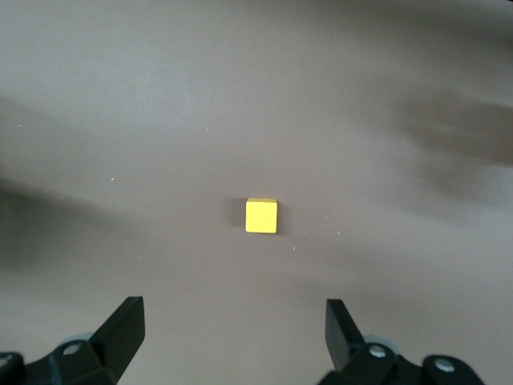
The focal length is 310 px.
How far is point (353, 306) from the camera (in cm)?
56.7
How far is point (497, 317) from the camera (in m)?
0.561
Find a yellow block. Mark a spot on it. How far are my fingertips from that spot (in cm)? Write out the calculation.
Where the fingertips would meet: at (238, 306), depth ≈ 16.4 cm
Yellow block: at (260, 208), depth ≈ 50.7 cm
Forward = object depth - fingertip depth = 50.7 - 16.4 = 34.3 cm
Right of the fingertips ≈ 1.5 cm
Down from the fingertips ≈ -3.5 cm
Distance = sqrt(forward^2 + right^2 + down^2) = sqrt(34.3^2 + 1.5^2 + (-3.5)^2) = 34.5 cm
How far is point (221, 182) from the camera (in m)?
0.544
